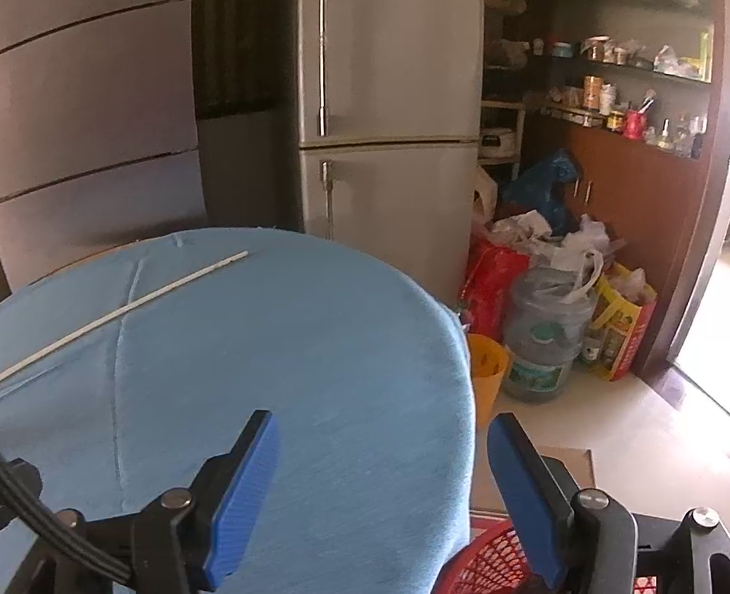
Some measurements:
Q: Depth reading at the orange bucket? I need it in centimetres. No need to be exact. Just the number.
A: 109
Q: How far is pixel <540, 391> away from pixel <100, 461>? I need it in centimetres. No need to be exact. Just the number.
A: 116
